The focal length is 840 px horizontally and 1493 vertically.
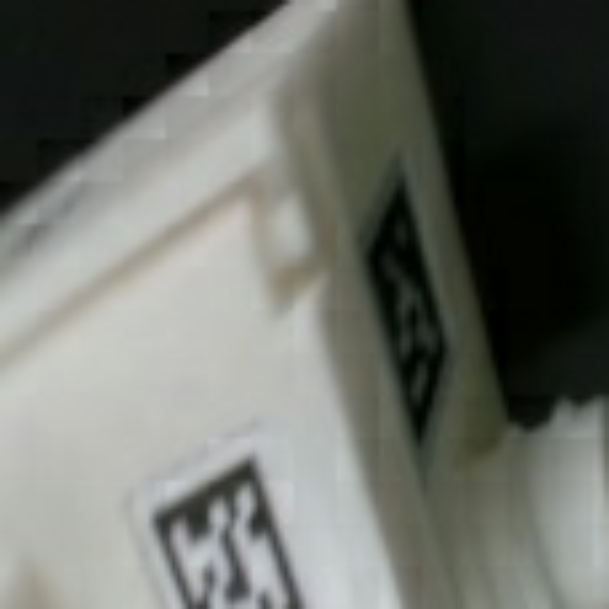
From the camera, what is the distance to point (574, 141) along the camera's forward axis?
0.152 m

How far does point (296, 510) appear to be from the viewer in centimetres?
12.1

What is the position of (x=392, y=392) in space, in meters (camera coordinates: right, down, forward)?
(0.013, 0.007, 0.126)

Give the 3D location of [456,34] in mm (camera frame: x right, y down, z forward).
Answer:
(28, -28, 155)

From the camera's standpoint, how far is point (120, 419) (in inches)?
5.04

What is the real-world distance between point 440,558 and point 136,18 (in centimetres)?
9.0

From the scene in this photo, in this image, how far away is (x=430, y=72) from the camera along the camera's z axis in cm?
15.8

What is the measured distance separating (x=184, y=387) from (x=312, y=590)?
0.025 metres

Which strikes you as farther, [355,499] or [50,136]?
[50,136]

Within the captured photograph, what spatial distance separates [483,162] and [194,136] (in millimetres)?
60

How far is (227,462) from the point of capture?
0.123m

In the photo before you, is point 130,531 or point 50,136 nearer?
point 130,531

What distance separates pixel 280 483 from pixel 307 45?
3.6 cm

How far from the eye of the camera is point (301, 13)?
0.148 meters

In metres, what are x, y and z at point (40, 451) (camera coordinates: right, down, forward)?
(-0.039, 0.013, 0.135)

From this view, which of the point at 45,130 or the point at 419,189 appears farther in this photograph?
the point at 45,130

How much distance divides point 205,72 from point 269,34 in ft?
0.065

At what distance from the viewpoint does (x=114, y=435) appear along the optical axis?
0.423ft

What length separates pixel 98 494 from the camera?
133mm

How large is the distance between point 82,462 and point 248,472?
0.027m

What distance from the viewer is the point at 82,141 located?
189 millimetres
